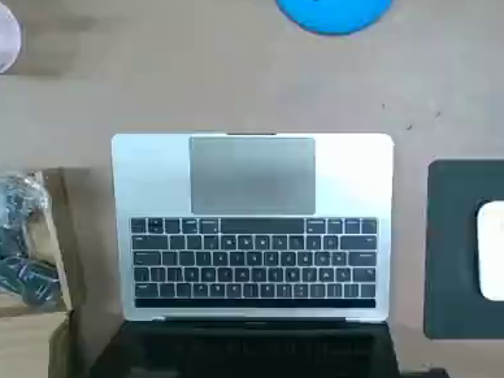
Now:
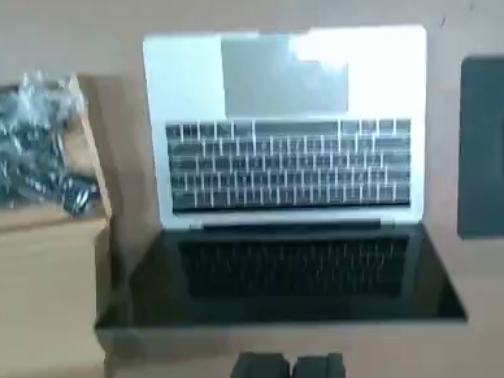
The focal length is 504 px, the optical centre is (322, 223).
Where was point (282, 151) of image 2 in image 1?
[247, 248]
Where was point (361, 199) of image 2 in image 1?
[326, 297]
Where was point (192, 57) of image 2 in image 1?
[160, 154]
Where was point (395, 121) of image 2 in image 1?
[361, 222]
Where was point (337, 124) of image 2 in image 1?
[303, 223]
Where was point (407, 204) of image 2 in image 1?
[372, 304]
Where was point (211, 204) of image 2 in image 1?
[174, 297]
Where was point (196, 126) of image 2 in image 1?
[162, 221]
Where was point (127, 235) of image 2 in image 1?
[91, 325]
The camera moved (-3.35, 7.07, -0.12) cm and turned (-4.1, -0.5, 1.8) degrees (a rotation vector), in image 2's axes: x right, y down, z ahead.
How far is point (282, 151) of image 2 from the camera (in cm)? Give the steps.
In image 1: (247, 248)
Lens distortion: small
With the camera's turn undone = (247, 248) rotated by (4.1, 0.5, -1.8) degrees = (252, 214)
Parallax in y = 214 - 151 = 63 px
Pixels from centre = 214 - 223 = -9 px
Depth = (focal length × move down - pixels from centre × move ahead) / parallax = (504 × 7.07 - (-9) × (-0.12)) / 63 = (3563.28 - 1.08) / 63 = 3562.2 / 63 = 56.5 cm
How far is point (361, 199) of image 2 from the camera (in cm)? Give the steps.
In image 1: (326, 297)
Lens distortion: small
With the camera's turn undone = (326, 297) rotated by (4.1, 0.5, -1.8) degrees = (332, 260)
Parallax in y = 260 - 199 = 61 px
Pixels from centre = 260 - 223 = 37 px
Depth = (focal length × move down - pixels from centre × move ahead) / parallax = (504 × 7.07 - 37 × (-0.12)) / 61 = (3563.28 - (-4.44)) / 61 = 3567.72 / 61 = 58.5 cm
